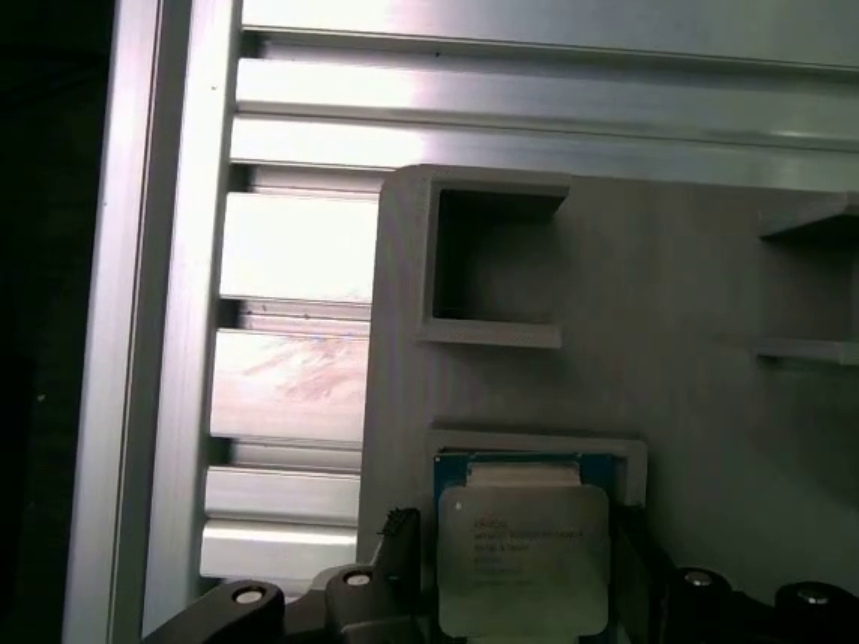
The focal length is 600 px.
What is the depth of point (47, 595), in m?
0.961
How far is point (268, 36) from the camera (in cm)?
17.6
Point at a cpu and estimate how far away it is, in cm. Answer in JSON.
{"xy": [523, 560], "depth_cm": 14.0}
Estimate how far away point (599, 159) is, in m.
0.174
